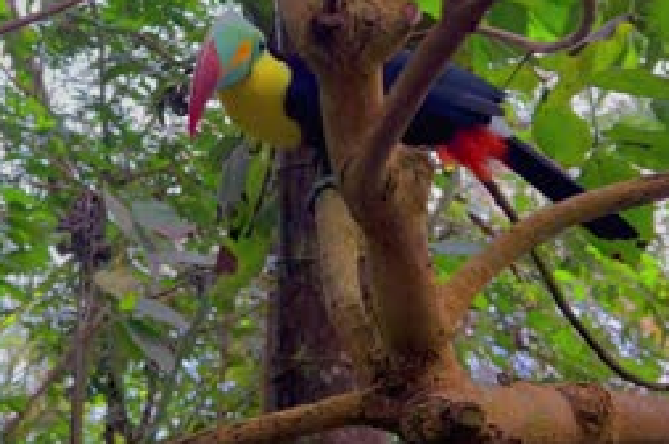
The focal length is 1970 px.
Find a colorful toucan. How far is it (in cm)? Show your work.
Position in the image: (437, 120)
Edges: (199, 62), (633, 231)
Size in pixels = sqrt((633 - 199)^2 + (231 - 62)^2) = 466 px
Real size: about 47.3 cm
Distance = focal length * real size / size in pixels = 1970 * 47.3 / 466 = 200.0 cm
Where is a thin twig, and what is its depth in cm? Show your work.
Position in the image: (577, 318)
Edges: (482, 183), (659, 389)
Size in pixels = sqrt((659 - 482)^2 + (389 - 183)^2) = 272 px
Real size: about 23.4 cm
Distance = focal length * real size / size in pixels = 1970 * 23.4 / 272 = 169.5 cm
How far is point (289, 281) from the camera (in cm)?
180.0
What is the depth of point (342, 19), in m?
1.22
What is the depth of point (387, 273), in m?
1.24
